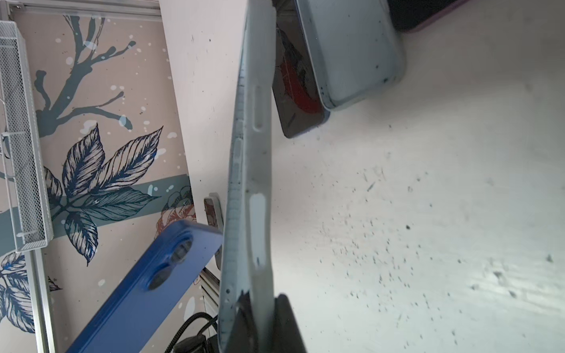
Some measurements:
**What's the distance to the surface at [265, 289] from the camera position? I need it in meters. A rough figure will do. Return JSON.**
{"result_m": 0.09}

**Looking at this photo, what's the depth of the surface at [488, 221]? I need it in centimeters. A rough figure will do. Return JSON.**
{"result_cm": 16}

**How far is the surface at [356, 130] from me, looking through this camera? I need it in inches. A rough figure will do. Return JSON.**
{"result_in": 8}

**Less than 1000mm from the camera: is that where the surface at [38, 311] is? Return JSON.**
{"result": true}

